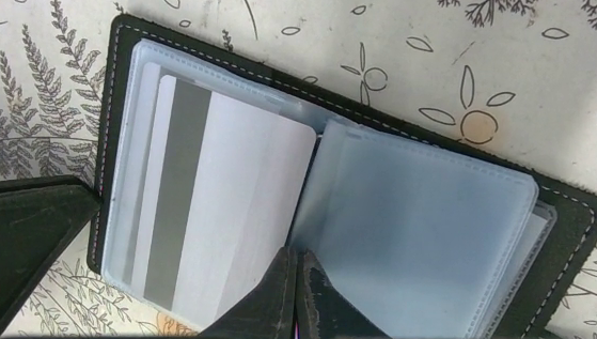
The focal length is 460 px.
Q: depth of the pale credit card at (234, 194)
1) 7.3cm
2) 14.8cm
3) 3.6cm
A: 2
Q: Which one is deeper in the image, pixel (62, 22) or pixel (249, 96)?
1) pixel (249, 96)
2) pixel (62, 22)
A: 2
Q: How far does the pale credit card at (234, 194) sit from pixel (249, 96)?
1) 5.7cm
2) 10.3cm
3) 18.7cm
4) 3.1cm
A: 4
